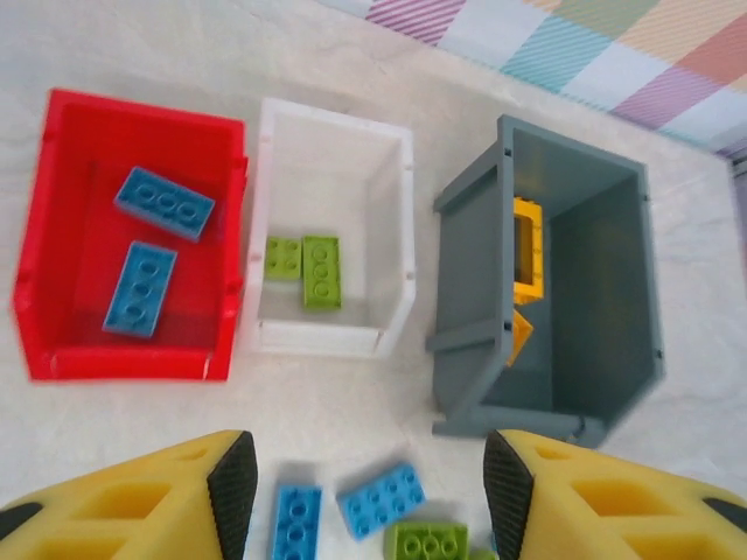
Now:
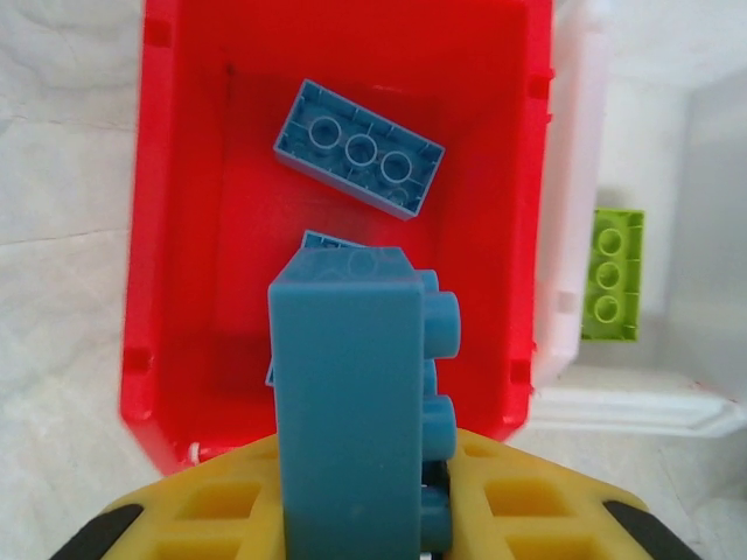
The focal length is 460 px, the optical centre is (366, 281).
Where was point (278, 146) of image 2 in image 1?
[117, 199]
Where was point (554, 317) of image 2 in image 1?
[250, 265]
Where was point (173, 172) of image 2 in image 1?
[52, 195]
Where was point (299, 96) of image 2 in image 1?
[131, 174]
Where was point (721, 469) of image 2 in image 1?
[416, 395]
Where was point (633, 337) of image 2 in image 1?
[340, 306]
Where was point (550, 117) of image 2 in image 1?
[246, 178]
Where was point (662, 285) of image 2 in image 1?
[362, 282]
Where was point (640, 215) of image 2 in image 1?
[336, 239]
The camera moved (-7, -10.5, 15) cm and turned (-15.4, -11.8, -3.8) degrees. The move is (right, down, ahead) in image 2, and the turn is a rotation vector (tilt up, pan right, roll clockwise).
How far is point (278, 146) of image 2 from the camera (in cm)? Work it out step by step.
Match in image 1: (117, 199)
Lens distortion: small
Without the rotation = (117, 199) rotated by (15.4, 11.8, 3.8) degrees = (223, 61)
Disparity in y = 61 - 146 = -85 px
Pixels from centre = 61 - 281 = -220 px
Depth = (focal length * move down - pixels from centre * move ahead) / disparity = (460 * (-10.5) - (-220) * 15) / (-85) = (-4830 - (-3300)) / (-85) = -1530 / (-85) = 18.0 cm
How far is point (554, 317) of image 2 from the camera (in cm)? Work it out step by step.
Match in image 1: (250, 265)
Lens distortion: small
Without the rotation = (250, 265) rotated by (15.4, 11.8, 3.8) degrees = (350, 134)
Disparity in x = 350 - 554 = -204 px
Pixels from centre = 350 - 366 = -16 px
Depth = (focal length * move right - pixels from centre * move ahead) / disparity = (460 * (-7) - (-16) * 15) / (-204) = (-3220 - (-240)) / (-204) = -2980 / (-204) = 14.6 cm
